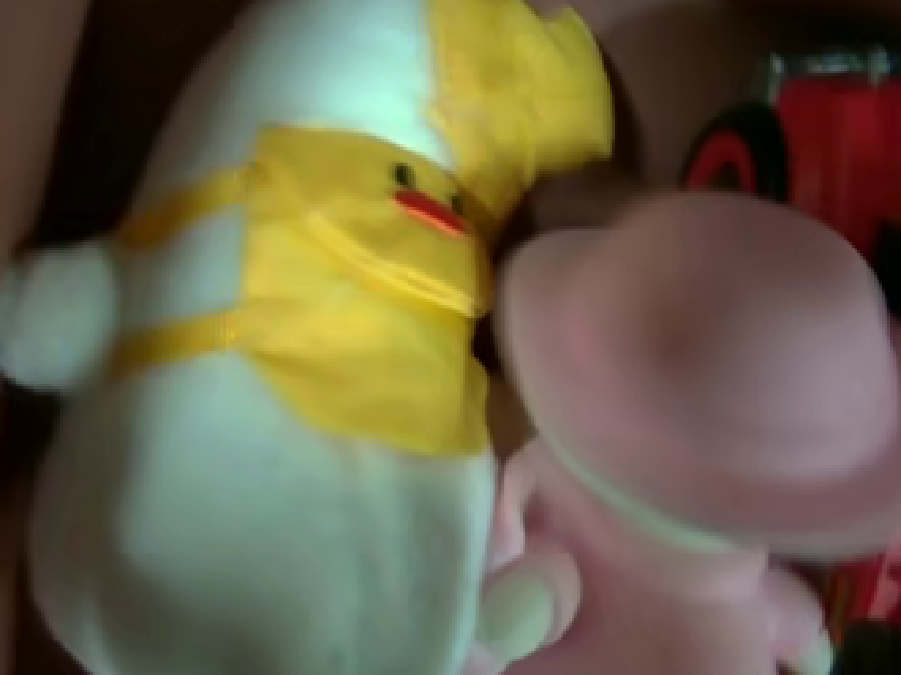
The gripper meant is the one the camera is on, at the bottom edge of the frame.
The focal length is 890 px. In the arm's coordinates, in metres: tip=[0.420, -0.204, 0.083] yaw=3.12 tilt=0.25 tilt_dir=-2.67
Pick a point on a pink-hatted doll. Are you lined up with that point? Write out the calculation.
Pink-hatted doll: pixel (744, 412)
Spot straight below the gripper: (363, 536)
Error right in the image ≈ 0.052 m
Error up in the image ≈ 0.016 m
Image right, in the arm's axes = (cos(yaw), sin(yaw)) = (cos(3.12), sin(3.12)) = (-1.000, 0.022)
Image up, in the arm's axes = (-sin(yaw), cos(yaw)) = (-0.022, -1.000)
Move = error right × image right + error up × image up = 0.052 × (-1.000, 0.022) + 0.016 × (-0.022, -1.000) = (-0.052, -0.015) m
Goal = tip + move = (0.420, -0.204) + (-0.052, -0.015) = (0.368, -0.219) m
Distance to move = √((-0.052)² + (-0.015)²) = 0.054 m
Lined up (within 0.02 m)? 0.054 ≥ 0.02, so no
